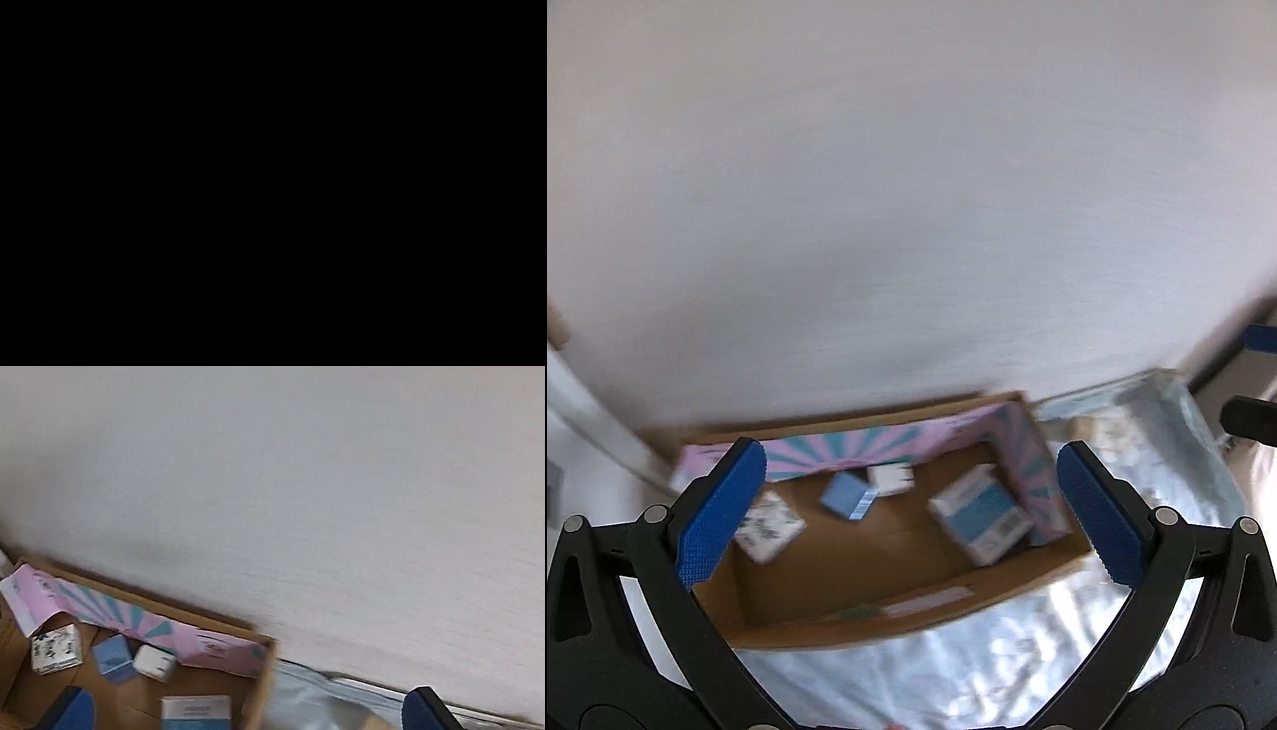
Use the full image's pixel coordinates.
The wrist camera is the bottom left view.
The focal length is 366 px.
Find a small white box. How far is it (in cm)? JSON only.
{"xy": [155, 661], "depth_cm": 37.0}
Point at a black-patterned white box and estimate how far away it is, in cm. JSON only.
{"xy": [57, 649], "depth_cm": 38.8}
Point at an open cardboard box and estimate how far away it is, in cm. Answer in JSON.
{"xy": [142, 716], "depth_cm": 36.2}
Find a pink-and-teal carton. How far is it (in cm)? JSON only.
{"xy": [151, 624], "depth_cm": 34.8}
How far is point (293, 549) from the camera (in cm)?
22.3
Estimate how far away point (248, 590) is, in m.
0.281
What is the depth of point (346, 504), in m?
0.179
